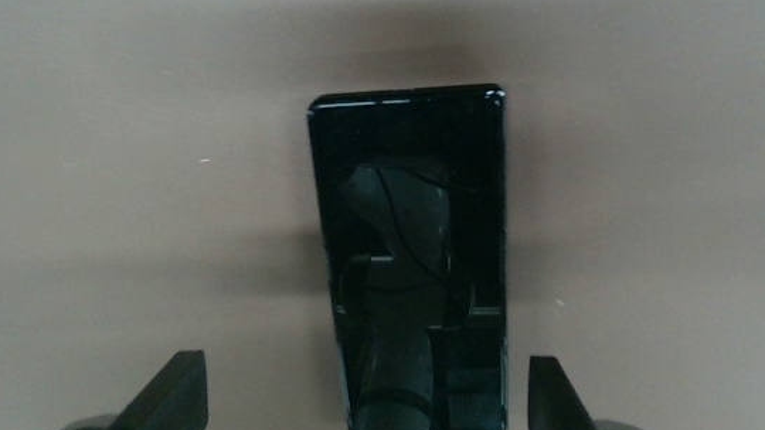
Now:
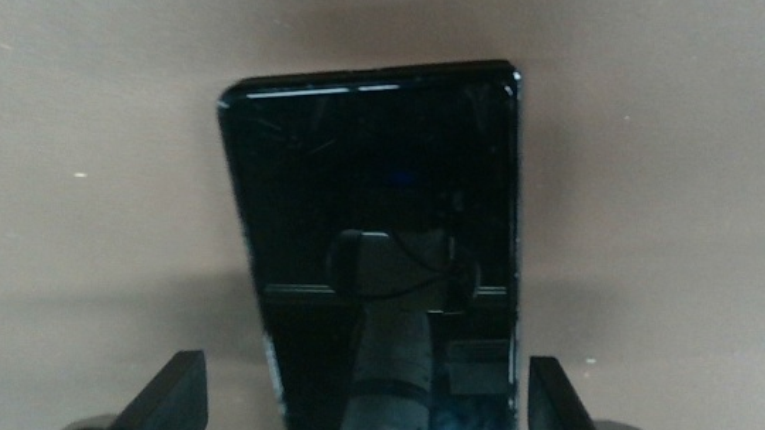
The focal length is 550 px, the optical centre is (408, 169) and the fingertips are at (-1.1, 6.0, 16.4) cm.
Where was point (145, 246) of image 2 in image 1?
[244, 212]
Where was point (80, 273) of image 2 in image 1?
[194, 233]
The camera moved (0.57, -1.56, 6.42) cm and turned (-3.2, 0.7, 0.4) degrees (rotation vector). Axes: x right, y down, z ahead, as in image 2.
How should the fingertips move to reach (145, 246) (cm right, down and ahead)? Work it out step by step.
Match in image 1: (244, 212)
Lens distortion: small
With the camera's turn undone = (244, 212) rotated by (3.2, -0.7, -0.4) degrees = (237, 182)
Disparity in x = 237 - 145 = 92 px
Pixels from centre = 237 - 408 = -171 px
Depth = (focal length * move right - pixels from centre * move ahead) / disparity = (550 * 0.57 - (-171) * 6.42) / 92 = (313.5 - (-1097.82)) / 92 = 1411.32 / 92 = 15.3 cm
Right of the camera = (x - centre x) * depth / focal length = (145 - 408) * 15.3 / 550 = -7.3 cm
Down from the camera = (y - centre y) * depth / focal length = (246 - 169) * 15.3 / 550 = 2.1 cm
Offset = (right, down, depth) - fingertips = (-7.3, 2.1, 15.3) - (-1.1, 6.0, 16.4) = (-6.2, -3.9, -1.1) cm
Would the fingertips close on that exact spot? no
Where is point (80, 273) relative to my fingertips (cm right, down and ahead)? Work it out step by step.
Match in image 1: (194, 233)
Lens distortion: small
With the camera's turn undone = (194, 233) rotated by (3.2, -0.7, -0.4) degrees = (188, 204)
Disparity in x = 188 - 80 = 108 px
Pixels from centre = 188 - 408 = -220 px
Depth = (focal length * move right - pixels from centre * move ahead) / disparity = (550 * 0.57 - (-220) * 6.42) / 108 = (313.5 - (-1412.4)) / 108 = 1725.9 / 108 = 16.0 cm
Right of the camera ~ -9.7 cm
Down from the camera ~ 3.1 cm
Offset = (right, down, depth) - fingertips = (-9.7, 3.1, 16.0) - (-1.1, 6.0, 16.4) = (-8.6, -2.9, -0.4) cm
Would the fingertips close on that exact spot? no
